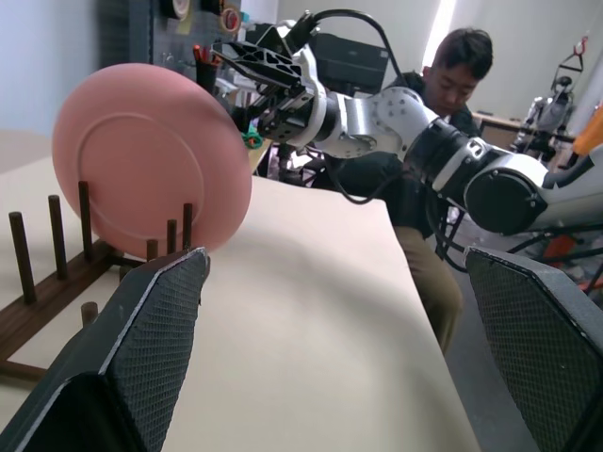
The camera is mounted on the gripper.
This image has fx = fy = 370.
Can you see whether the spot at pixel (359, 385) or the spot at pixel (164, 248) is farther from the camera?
The spot at pixel (164, 248)
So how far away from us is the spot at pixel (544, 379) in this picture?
0.069 m
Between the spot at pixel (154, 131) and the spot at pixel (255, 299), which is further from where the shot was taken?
The spot at pixel (255, 299)
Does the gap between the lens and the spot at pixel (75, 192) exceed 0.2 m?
Yep
